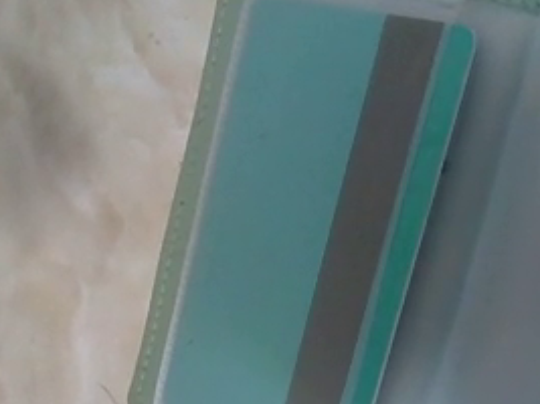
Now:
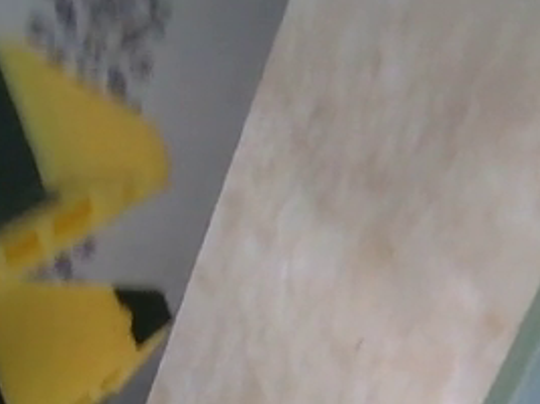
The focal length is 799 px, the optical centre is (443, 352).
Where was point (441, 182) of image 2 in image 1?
[27, 52]
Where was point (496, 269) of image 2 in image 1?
[104, 147]
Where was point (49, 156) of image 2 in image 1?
out of view
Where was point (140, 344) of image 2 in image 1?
moved
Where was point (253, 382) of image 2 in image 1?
out of view
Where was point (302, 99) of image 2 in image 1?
out of view
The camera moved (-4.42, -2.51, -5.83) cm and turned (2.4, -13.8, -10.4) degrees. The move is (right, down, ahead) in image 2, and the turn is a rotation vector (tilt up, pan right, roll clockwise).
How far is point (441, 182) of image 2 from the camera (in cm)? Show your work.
Match in image 1: (27, 52)
Lens distortion: small
Corrected for the turn = (27, 52) rotated by (-2.4, 13.8, 10.4) degrees = (302, 65)
Parallax in x = 302 - 441 = -139 px
Pixels from centre = 302 - 443 = -141 px
Depth = (focal length × move right - pixels from centre × move ahead) / parallax = (799 × (-4.42) - (-141) × (-5.83)) / (-139) = (-3531.58 - 822.03) / (-139) = -4353.61 / (-139) = 31.3 cm
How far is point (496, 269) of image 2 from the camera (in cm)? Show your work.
Match in image 1: (104, 147)
Lens distortion: small
Corrected for the turn = (104, 147) rotated by (-2.4, 13.8, 10.4) degrees = (351, 157)
Parallax in x = 351 - 496 = -145 px
Pixels from centre = 351 - 443 = -92 px
Depth = (focal length × move right - pixels from centre × move ahead) / parallax = (799 × (-4.42) - (-92) × (-5.83)) / (-145) = (-3531.58 - 536.36) / (-145) = -4067.94 / (-145) = 28.1 cm
